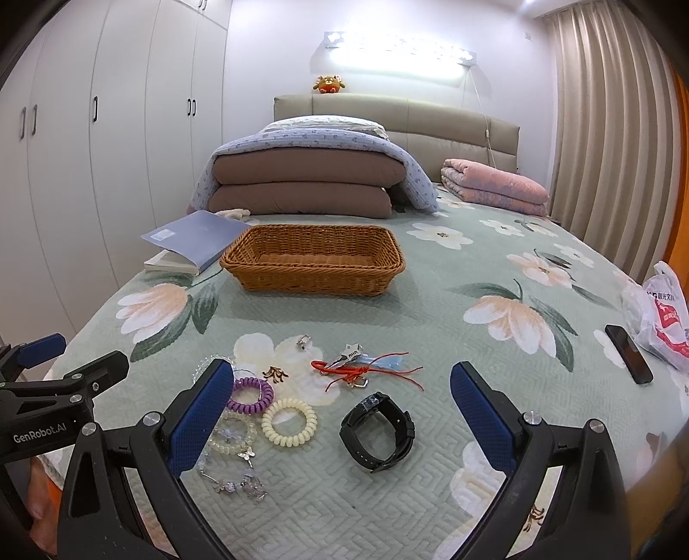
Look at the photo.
nearer the camera, the surface at x=298, y=356 or the surface at x=241, y=237:
surface at x=298, y=356
nearer the camera, the surface at x=155, y=147 or the surface at x=411, y=483:
surface at x=411, y=483
nearer the camera, the surface at x=175, y=128 or the surface at x=212, y=92:
surface at x=175, y=128
d(the surface at x=175, y=128, the surface at x=212, y=92) (m):
0.570
range to the surface at x=561, y=225 (m):
1.576
Euclidean distance the surface at x=411, y=483 to the surface at x=155, y=147 (m):
1.729
3D dist the surface at x=561, y=225 to the surface at x=298, y=356 (m):
2.309
